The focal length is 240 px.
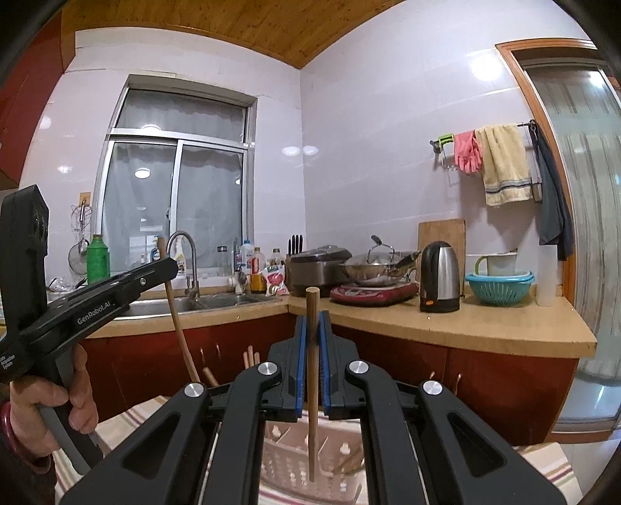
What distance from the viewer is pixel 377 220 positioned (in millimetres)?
1334

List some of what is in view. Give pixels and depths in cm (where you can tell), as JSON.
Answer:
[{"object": "L-shaped counter", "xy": [465, 326], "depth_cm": 51.6}, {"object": "striped cloth", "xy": [128, 420]}]

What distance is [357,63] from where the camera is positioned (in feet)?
4.309

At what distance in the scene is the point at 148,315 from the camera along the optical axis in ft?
2.400

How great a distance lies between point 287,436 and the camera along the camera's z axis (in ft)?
0.965

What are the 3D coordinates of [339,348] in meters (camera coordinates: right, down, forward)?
(0.011, 0.035, 0.092)

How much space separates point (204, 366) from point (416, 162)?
1372mm

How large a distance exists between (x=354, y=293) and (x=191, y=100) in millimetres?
1887

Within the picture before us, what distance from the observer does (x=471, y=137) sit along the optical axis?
76.2 centimetres

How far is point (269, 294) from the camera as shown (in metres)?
1.252

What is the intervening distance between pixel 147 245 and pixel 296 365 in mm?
1575

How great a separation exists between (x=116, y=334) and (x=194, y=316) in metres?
0.312

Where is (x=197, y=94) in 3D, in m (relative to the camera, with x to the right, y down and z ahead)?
(-0.901, -1.309, 1.358)

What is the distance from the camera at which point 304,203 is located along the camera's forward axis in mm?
1848

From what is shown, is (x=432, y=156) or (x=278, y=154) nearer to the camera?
(x=432, y=156)

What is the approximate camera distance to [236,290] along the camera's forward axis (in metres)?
1.358

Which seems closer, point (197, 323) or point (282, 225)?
point (197, 323)

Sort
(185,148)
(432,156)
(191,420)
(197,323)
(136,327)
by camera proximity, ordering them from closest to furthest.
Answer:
(191,420) → (136,327) → (197,323) → (432,156) → (185,148)
